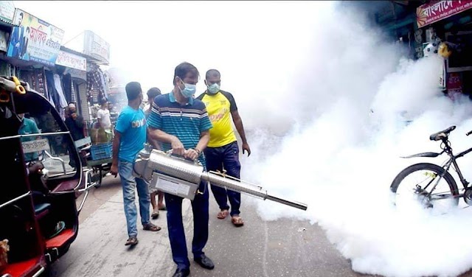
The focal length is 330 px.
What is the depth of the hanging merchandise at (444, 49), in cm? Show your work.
Edge pixels: (445, 41), (445, 58)
Real span ≈ 33.0 cm
Span in pixels = 58 - 41 = 17 px
Distance = focal length × real span / span in pixels = 330 × 33.0 / 17 = 640.6 cm
